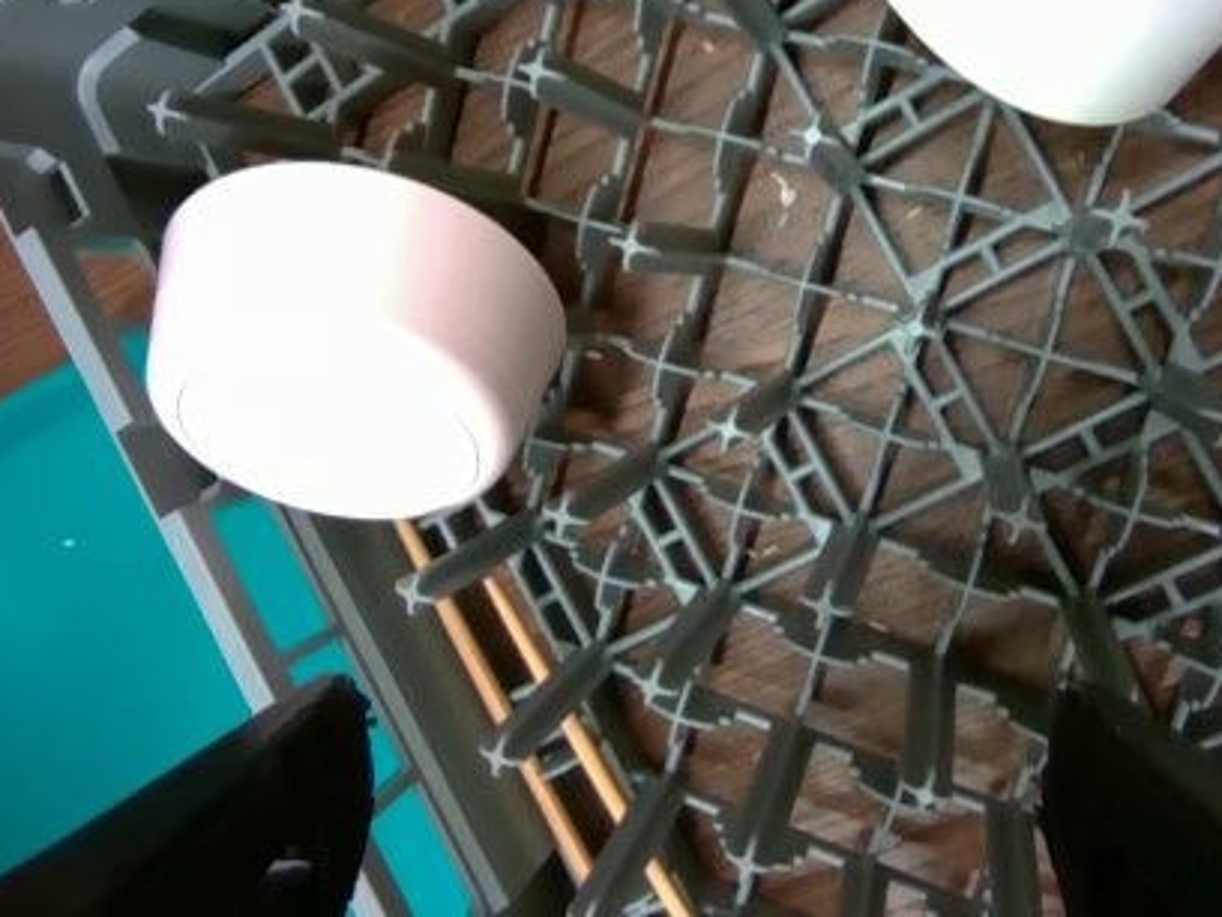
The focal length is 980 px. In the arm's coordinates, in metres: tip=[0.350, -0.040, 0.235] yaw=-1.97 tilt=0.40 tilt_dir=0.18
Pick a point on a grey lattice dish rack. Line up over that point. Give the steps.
Grey lattice dish rack: pixel (956, 409)
Going straight down, the gripper lands at: (868, 414)
Offset right in the picture ≈ 0.028 m
Offset up in the picture ≈ 0.003 m
Picture right, in the arm's axes = (cos(yaw), sin(yaw)) = (cos(-1.97), sin(-1.97)) = (-0.389, -0.921)
Picture up, in the arm's axes = (-sin(yaw), cos(yaw)) = (0.921, -0.389)
Move = offset right × picture right + offset up × picture up = 0.028 × (-0.389, -0.921) + 0.003 × (0.921, -0.389) = (-0.008, -0.027) m
Goal = tip + move = (0.350, -0.040) + (-0.008, -0.027) = (0.342, -0.067) m
Distance to move = √((-0.008)² + (-0.027)²) = 0.028 m
Lined up before the move (within 0.02 m)? 0.028 ≥ 0.02, so no
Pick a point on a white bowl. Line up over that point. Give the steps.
White bowl: pixel (354, 331)
Going straight down, the gripper lands at: (868, 414)
Offset right in the picture ≈ -0.117 m
Offset up in the picture ≈ 0.031 m
Picture right, in the arm's axes = (cos(yaw), sin(yaw)) = (cos(-1.97), sin(-1.97)) = (-0.389, -0.921)
Picture up, in the arm's axes = (-sin(yaw), cos(yaw)) = (0.921, -0.389)
Move = offset right × picture right + offset up × picture up = -0.117 × (-0.389, -0.921) + 0.031 × (0.921, -0.389) = (0.074, 0.096) m
Goal = tip + move = (0.350, -0.040) + (0.074, 0.096) = (0.424, 0.056) m
Distance to move = √(0.074² + 0.096²) = 0.121 m
Lined up before the move (within 0.02 m)? 0.121 ≥ 0.02, so no
